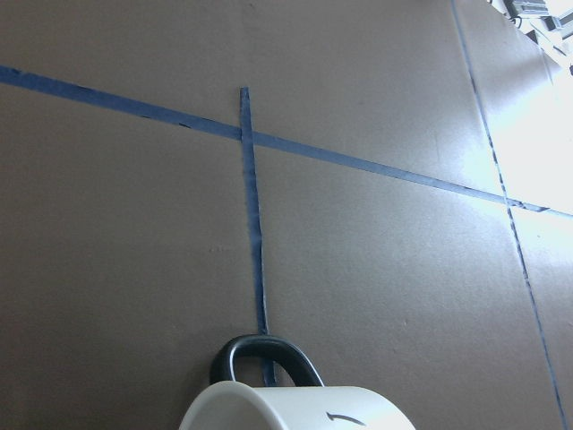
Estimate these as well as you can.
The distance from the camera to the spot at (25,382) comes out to 6.8 inches.
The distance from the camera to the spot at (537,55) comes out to 33.1 inches.
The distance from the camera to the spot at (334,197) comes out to 12.9 inches.
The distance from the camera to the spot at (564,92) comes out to 35.1 inches.
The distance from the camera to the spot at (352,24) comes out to 16.4 inches.
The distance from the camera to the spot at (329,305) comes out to 11.5 inches.
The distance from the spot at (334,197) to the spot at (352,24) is 7.9 inches.
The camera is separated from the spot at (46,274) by 7.4 inches.
